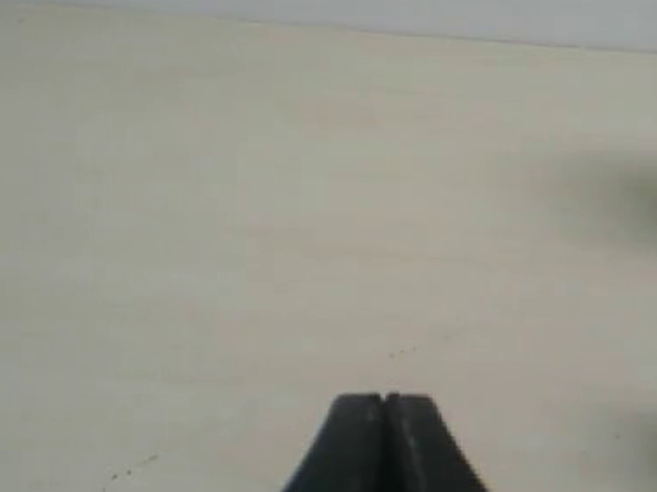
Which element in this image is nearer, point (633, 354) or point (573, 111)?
point (633, 354)

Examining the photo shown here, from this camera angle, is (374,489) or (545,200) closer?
(374,489)

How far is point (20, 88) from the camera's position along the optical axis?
582 millimetres

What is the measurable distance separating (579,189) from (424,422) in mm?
409

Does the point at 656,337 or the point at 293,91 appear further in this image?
the point at 293,91

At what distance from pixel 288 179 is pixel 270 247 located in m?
0.065

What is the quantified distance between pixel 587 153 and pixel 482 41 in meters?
0.175

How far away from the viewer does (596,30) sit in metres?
0.643

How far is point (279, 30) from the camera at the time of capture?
666mm

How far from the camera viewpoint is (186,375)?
371 millimetres

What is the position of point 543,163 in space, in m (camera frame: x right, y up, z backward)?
(0.130, 0.050, -0.511)

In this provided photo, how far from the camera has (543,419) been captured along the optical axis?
0.350 metres

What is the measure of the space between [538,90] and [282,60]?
184 mm

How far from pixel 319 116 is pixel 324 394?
24.3cm

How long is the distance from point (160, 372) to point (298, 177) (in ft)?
0.536

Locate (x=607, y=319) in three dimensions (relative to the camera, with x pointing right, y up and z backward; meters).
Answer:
(0.131, -0.035, -0.399)

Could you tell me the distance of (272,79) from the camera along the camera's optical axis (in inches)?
23.49

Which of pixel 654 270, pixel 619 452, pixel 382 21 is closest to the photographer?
pixel 619 452

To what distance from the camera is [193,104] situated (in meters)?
0.567

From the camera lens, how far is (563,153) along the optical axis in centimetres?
52.1

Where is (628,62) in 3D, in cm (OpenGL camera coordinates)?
(22.3, 13.7, -62.9)

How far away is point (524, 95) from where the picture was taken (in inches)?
23.03

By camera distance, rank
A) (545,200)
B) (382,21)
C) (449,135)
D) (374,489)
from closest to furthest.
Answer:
1. (374,489)
2. (545,200)
3. (449,135)
4. (382,21)
